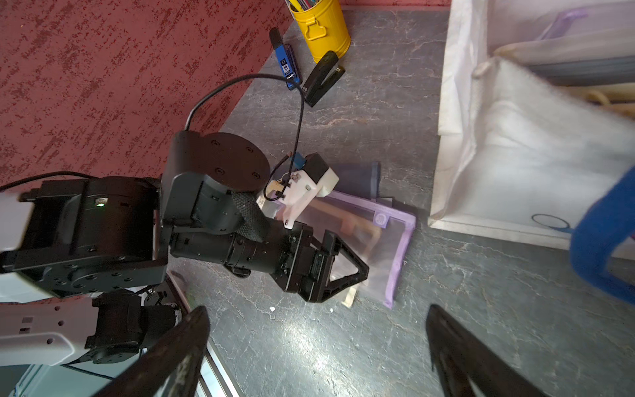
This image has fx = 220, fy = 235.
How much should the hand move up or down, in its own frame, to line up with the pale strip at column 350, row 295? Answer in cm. Down 17.5 centimetres.
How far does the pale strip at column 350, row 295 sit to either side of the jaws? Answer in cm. Right 5.1 centimetres.
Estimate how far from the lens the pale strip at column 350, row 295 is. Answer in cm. About 31.9 centimetres.
